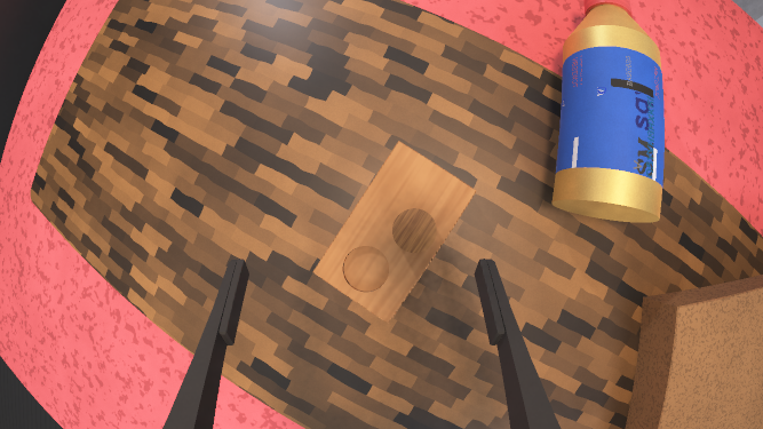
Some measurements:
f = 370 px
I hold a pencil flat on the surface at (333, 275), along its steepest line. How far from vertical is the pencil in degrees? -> About 90 degrees
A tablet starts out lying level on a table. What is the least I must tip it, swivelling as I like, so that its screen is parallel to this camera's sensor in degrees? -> About 5 degrees
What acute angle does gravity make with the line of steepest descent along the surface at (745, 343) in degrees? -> About 90 degrees
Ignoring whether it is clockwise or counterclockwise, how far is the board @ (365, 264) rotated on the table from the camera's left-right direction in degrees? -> About 57 degrees
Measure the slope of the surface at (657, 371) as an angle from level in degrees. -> About 90 degrees
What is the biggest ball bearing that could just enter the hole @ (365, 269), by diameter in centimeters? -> About 2.3 cm
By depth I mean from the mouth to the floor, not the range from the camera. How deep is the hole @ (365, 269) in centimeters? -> About 0.3 cm
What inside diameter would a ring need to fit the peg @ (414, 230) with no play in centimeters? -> About 2.0 cm
